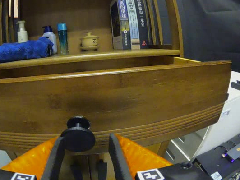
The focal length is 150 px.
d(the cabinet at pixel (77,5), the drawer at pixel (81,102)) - 58 centimeters
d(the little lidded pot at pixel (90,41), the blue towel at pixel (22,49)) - 27 centimeters
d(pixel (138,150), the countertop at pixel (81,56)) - 24 centimeters
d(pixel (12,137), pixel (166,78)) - 21 centimeters
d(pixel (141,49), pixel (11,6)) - 52 centimeters
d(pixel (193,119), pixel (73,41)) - 56 centimeters
